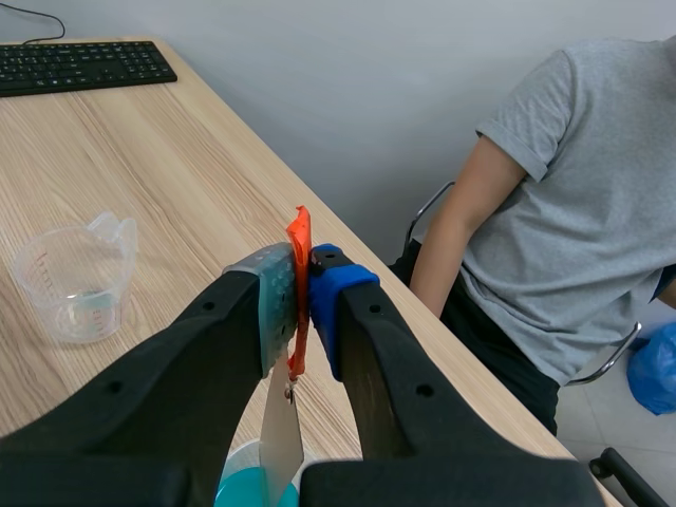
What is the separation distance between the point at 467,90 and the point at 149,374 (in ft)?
3.054

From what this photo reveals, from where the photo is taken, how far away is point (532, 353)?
0.749 metres

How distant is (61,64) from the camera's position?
65.0 cm

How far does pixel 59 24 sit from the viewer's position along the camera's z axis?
0.792 metres

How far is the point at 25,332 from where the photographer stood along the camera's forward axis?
0.399 m

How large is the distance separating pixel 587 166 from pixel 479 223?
19.2 cm

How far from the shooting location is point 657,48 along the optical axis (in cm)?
60.5

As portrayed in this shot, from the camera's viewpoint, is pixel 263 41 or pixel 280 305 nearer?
pixel 280 305

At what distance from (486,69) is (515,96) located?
0.607ft

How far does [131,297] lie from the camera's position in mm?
455

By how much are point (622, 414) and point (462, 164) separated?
1174 mm

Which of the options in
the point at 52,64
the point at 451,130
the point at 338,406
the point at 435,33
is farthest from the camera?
the point at 451,130

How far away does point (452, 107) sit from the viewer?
2.960 feet

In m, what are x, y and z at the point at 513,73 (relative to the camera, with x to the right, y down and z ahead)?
(0.348, -0.365, 0.841)

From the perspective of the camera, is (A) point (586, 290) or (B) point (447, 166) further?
(B) point (447, 166)

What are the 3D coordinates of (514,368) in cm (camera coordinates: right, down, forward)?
(31.0, 21.3, 74.8)

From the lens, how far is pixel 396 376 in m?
0.069

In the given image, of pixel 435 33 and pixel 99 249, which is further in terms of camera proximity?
pixel 435 33

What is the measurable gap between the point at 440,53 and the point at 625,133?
378 mm

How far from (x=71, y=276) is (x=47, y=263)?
0.159 ft

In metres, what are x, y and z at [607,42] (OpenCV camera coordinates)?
(0.415, -0.328, 0.642)

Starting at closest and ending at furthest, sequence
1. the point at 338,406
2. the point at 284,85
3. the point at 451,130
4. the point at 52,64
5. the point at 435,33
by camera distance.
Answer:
the point at 338,406 → the point at 52,64 → the point at 435,33 → the point at 284,85 → the point at 451,130

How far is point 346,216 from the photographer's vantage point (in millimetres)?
1140
